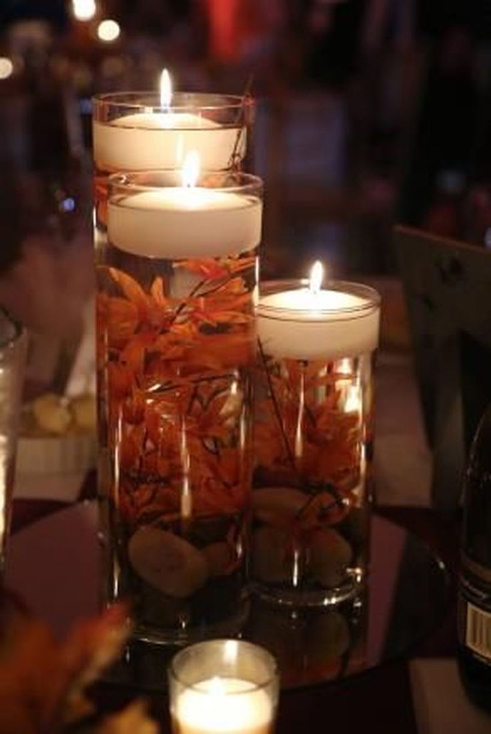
the smooth river stone at (167, 562) width (real) (centimetres)	2.8
longest extent of the smooth river stone at (167, 562) (centimetres)	4.3
the white floating candle at (165, 138) overall length (centimetres)	7.8
